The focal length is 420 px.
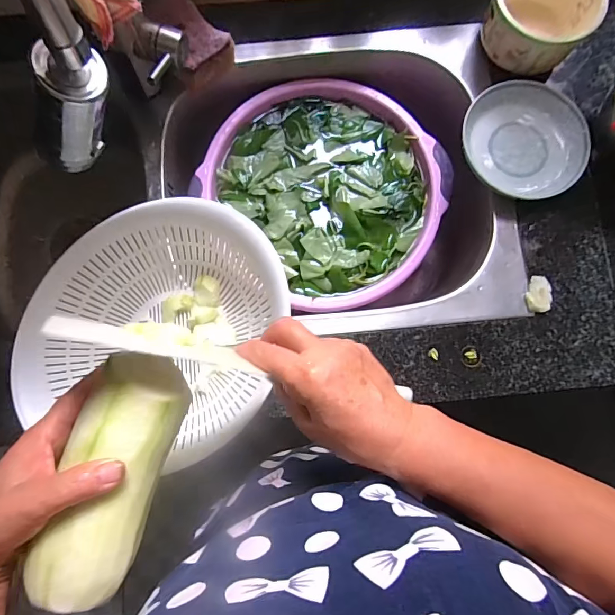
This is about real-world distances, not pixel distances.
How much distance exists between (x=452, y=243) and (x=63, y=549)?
0.60m

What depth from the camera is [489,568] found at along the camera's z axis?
0.20 metres

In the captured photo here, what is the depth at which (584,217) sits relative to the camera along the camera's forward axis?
54.1 centimetres

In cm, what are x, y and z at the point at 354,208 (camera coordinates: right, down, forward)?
(6.4, -13.5, 59.1)

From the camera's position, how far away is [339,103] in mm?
630

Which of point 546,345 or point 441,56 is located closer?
point 546,345

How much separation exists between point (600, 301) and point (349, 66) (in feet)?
1.48

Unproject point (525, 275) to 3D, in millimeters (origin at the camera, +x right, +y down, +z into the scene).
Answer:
(264, -37, 524)

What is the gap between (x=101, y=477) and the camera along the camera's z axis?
0.26m

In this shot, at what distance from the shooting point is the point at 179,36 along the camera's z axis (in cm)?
48.2

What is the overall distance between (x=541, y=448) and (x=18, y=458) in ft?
1.88

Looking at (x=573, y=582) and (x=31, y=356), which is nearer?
(x=573, y=582)

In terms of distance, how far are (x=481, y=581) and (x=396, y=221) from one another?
0.47 meters

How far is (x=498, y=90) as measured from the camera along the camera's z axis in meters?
0.55

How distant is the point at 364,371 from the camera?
0.995ft

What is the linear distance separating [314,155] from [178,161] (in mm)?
190

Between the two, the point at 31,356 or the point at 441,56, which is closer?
the point at 31,356

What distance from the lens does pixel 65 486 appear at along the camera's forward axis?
25.3 centimetres

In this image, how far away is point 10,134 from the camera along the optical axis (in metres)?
0.63

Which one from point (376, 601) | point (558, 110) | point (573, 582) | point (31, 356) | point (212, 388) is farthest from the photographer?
point (558, 110)

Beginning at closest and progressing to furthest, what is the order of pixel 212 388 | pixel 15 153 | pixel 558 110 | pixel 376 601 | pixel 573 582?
pixel 376 601, pixel 573 582, pixel 212 388, pixel 558 110, pixel 15 153

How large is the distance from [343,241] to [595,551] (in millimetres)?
423

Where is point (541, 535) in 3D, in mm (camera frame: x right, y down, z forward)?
(150, 148, 269)
